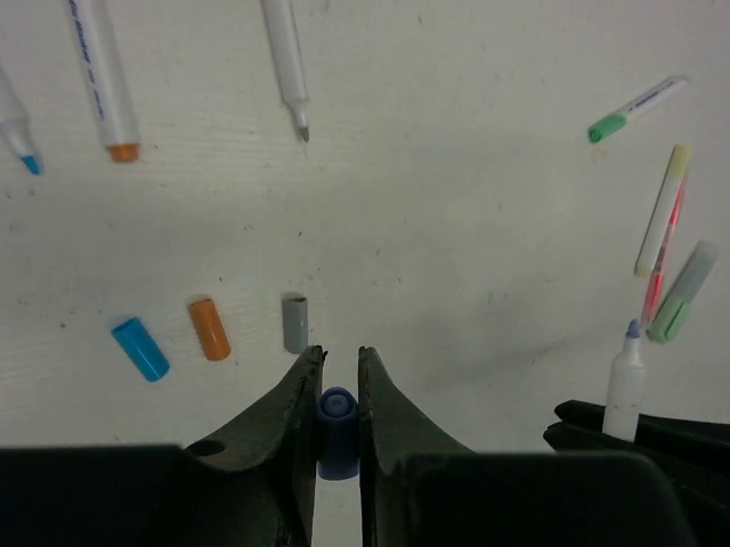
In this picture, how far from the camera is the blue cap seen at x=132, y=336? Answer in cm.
20.5 centimeters
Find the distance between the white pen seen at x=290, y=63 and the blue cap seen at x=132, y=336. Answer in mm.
152 millimeters
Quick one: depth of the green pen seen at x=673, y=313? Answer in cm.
42.3 centimeters
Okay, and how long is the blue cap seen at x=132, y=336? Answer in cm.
3.1 centimeters
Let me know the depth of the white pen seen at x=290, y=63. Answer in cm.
21.8 centimeters
